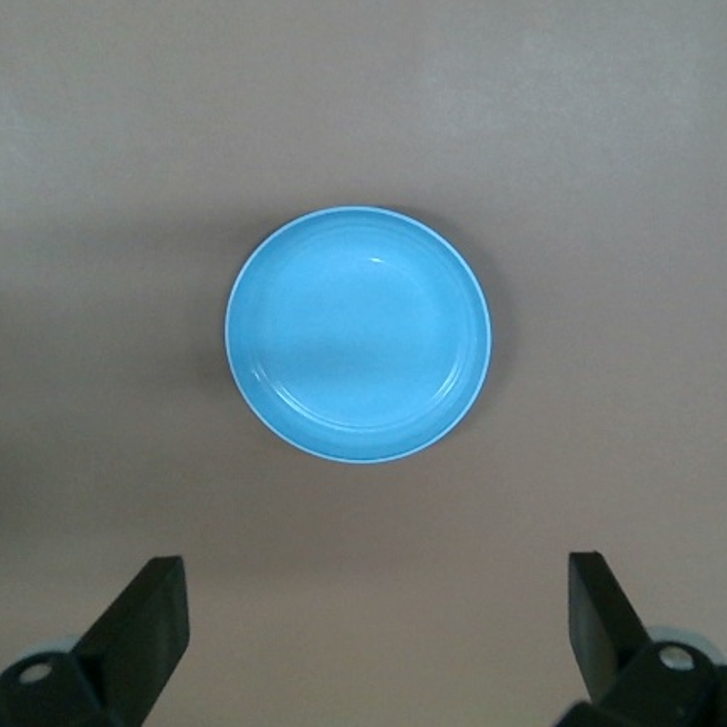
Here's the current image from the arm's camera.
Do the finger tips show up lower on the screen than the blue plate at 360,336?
Yes.
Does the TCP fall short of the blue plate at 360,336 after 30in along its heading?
No.
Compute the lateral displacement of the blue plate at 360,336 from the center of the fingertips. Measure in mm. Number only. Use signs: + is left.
34
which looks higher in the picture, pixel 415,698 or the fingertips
The fingertips.
